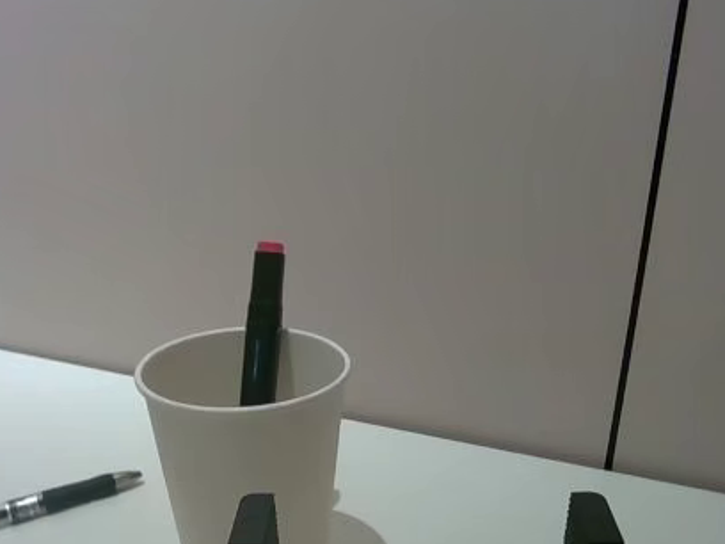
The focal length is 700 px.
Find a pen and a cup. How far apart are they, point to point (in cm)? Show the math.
Pen: pixel (25, 509), depth ≈ 36.7 cm
Cup: pixel (223, 452), depth ≈ 25.6 cm
Offset in the image plane ≈ 13.7 cm
Depth offset = 36.7 - 25.6 = 11.1 cm
Distance = √(offset in the image plane² + depth offset²) = √(13.7² + 11.1²) = 17.6 cm
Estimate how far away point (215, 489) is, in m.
0.27
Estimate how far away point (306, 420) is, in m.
0.27
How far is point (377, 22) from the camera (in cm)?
38.7
